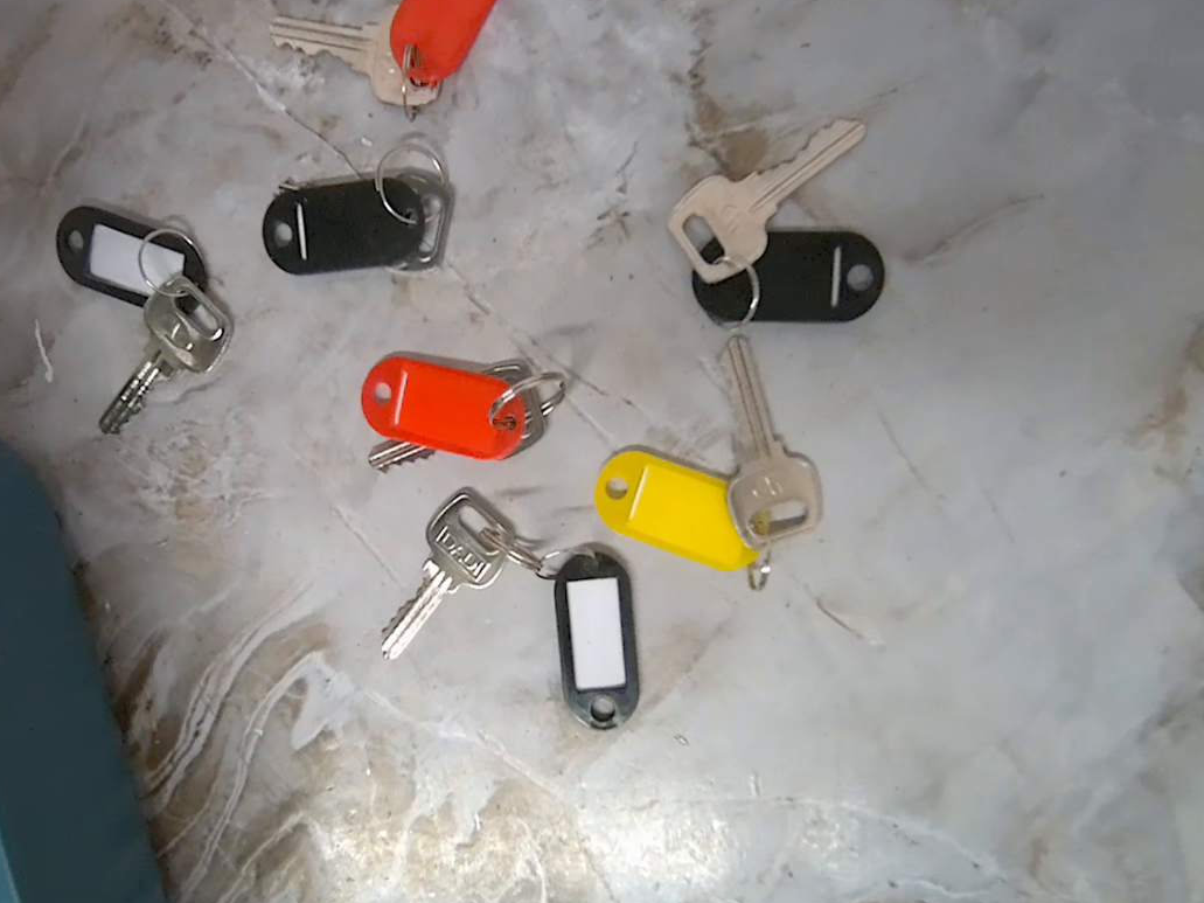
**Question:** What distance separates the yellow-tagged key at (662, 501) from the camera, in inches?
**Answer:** It's 8.6 in away.

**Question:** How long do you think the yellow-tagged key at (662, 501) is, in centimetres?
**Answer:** Maybe 4.0 cm.

